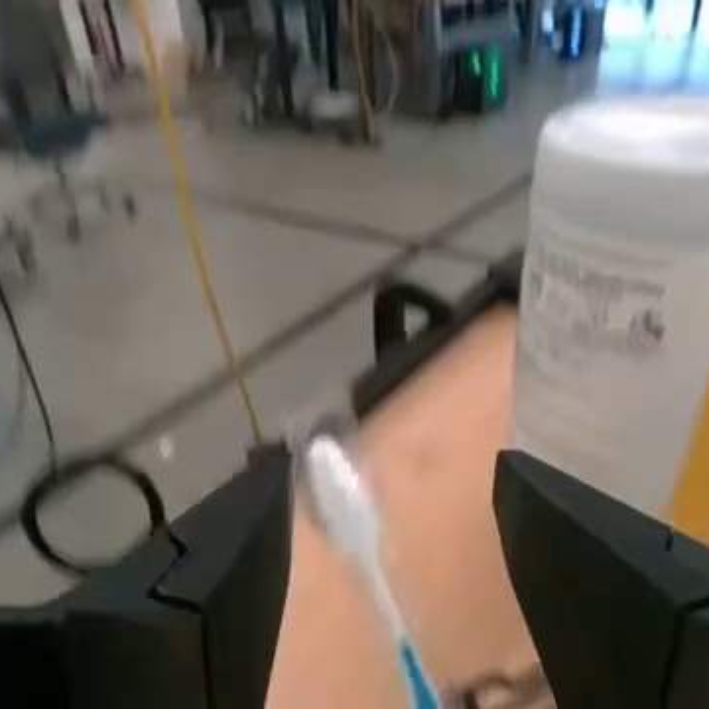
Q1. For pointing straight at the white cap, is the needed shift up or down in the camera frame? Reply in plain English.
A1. From the wrist cam's viewpoint, getting the tool on the white cap means going up.

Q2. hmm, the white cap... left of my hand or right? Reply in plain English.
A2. Relative to my fingers, the white cap is on my right.

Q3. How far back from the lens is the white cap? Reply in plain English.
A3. The camera sees the white cap at a depth of 21.5 cm.

